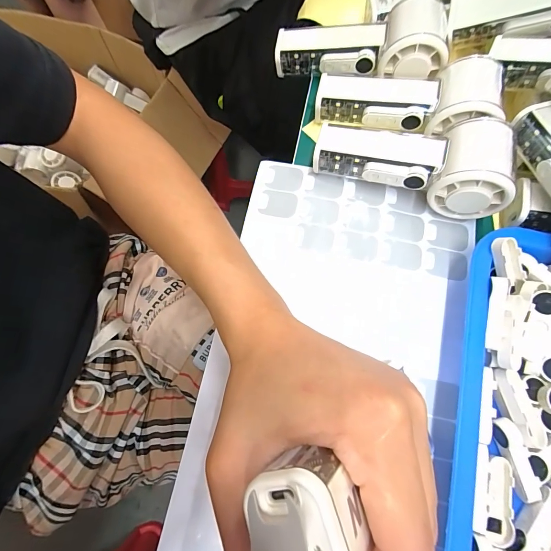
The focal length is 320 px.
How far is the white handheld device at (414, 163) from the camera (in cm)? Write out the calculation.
Edges: (313, 170), (513, 161)
Physical size ≈ 16.2 cm
Size in pixels = √((513 - 313)² + (170 - 161)²) = 200 px
Distance from the camera = focal length × physical size / size in pixels = 320 × 16.2 / 200 = 25.9 cm
